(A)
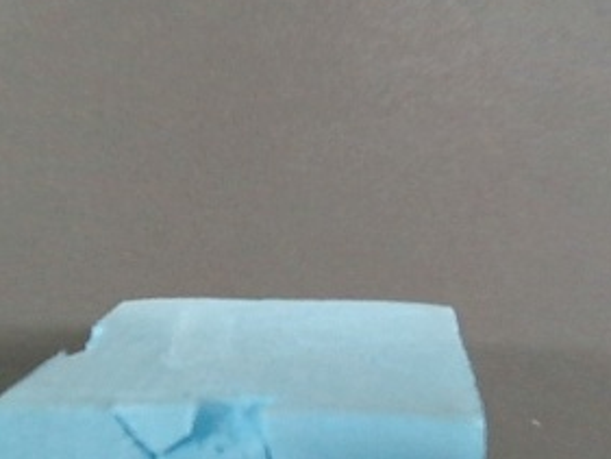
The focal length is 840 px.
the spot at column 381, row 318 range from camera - 152 mm
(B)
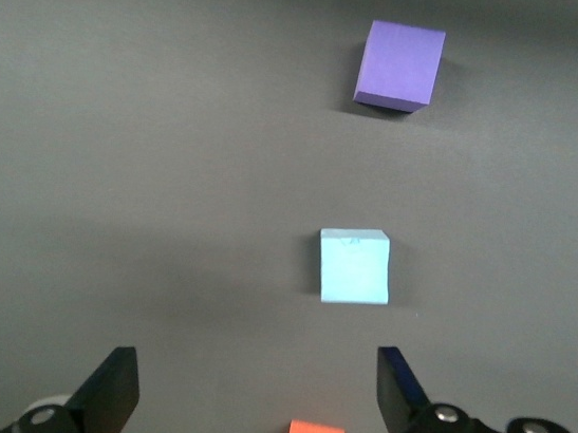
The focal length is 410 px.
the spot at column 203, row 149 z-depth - 429 mm
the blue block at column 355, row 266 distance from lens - 388 mm
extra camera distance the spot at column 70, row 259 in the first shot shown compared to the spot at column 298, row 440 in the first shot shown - 151 mm
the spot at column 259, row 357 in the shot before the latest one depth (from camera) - 123 mm
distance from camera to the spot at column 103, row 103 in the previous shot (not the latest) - 252 mm
